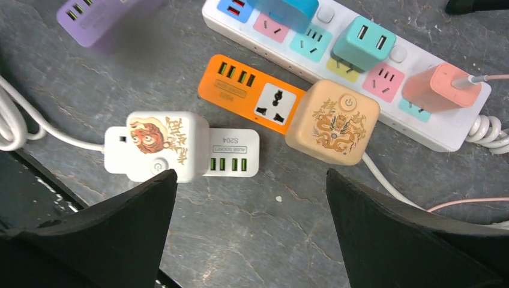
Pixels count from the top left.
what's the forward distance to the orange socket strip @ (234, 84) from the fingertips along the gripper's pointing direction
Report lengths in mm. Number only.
131
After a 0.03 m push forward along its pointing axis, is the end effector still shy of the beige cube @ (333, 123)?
yes
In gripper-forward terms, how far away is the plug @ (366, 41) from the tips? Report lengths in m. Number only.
0.123
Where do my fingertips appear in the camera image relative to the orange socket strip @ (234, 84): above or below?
below
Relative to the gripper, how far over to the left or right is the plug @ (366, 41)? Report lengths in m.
right 0.096
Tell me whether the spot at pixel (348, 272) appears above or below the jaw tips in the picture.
below
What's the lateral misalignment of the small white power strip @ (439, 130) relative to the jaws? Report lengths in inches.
right 7.5
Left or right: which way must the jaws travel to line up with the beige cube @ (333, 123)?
right
